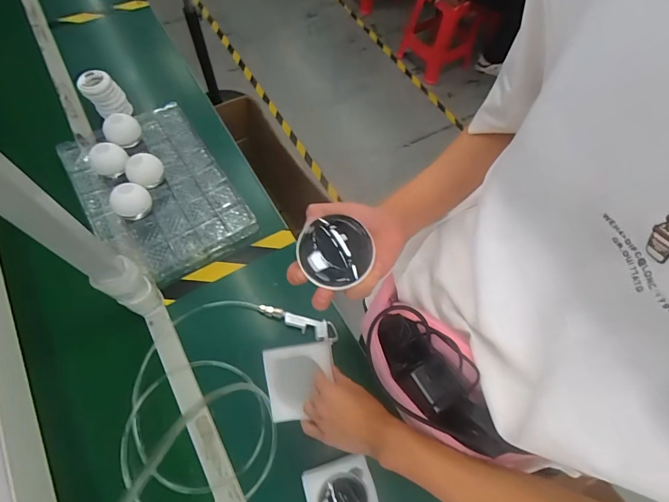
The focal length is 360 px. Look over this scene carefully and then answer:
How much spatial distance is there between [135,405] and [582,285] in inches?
27.27

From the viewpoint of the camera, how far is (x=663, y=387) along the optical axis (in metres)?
0.235

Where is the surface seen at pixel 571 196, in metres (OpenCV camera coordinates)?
(0.186, -0.043, 0.284)

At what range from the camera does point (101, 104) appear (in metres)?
0.941

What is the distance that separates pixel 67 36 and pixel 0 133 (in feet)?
1.198

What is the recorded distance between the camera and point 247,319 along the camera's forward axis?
2.496 feet

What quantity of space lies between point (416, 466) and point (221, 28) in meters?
2.803

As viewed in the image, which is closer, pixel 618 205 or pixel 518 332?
pixel 618 205

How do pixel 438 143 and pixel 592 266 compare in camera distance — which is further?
pixel 438 143

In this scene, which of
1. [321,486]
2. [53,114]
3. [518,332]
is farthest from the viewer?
[53,114]

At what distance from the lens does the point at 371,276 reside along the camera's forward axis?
0.371 m

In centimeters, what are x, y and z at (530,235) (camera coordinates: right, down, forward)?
(17.3, -1.4, 32.0)

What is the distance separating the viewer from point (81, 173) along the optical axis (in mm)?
883

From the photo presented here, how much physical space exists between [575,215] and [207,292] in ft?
2.216

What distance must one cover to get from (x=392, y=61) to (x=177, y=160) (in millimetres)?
1992

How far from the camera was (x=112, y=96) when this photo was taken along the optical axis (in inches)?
36.88

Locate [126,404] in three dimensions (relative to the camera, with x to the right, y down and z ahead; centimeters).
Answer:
(-49.6, 36.5, 86.2)

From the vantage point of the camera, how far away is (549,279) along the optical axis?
308mm

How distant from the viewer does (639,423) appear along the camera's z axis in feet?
0.822

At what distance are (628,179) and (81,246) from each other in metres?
0.599

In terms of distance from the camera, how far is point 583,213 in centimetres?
27.8

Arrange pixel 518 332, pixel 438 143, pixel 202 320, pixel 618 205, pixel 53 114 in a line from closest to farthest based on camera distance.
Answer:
pixel 618 205
pixel 518 332
pixel 202 320
pixel 53 114
pixel 438 143

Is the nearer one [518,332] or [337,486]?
[518,332]
